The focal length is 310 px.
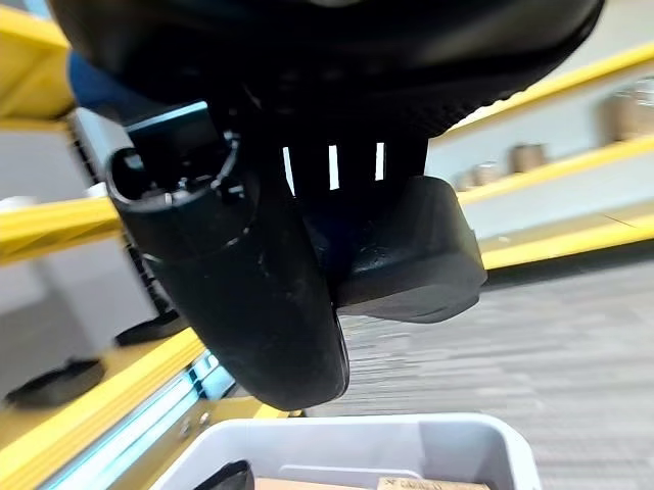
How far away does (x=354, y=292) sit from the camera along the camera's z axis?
7.5cm

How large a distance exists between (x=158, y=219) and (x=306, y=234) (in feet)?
0.095

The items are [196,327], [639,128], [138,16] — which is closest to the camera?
[138,16]

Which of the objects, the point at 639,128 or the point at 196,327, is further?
the point at 639,128

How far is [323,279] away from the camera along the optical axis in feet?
0.233

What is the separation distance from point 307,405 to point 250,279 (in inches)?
1.83

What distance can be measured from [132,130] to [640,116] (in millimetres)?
1610

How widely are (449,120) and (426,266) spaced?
0.033 m

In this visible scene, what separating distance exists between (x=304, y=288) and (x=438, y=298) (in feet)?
0.143

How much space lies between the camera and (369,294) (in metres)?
0.076

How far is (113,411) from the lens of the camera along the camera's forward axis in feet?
1.663

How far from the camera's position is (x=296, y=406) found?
0.083 metres

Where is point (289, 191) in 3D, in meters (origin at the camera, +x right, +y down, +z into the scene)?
(-0.008, -0.014, 0.065)

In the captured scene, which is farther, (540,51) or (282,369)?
(282,369)

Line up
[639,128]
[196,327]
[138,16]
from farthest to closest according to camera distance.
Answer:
1. [639,128]
2. [196,327]
3. [138,16]

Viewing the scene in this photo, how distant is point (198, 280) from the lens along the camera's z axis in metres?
0.054

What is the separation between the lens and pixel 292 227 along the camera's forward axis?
6.2cm

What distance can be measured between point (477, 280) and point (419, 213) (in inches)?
0.97

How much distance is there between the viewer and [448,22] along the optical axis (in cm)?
4.3

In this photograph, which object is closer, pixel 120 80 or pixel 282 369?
pixel 120 80

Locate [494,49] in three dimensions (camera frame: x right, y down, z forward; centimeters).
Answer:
(2.6, -3.2, 4.8)

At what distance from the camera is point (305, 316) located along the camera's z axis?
0.215ft

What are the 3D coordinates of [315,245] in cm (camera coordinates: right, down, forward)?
(-0.3, -0.3, 8.1)
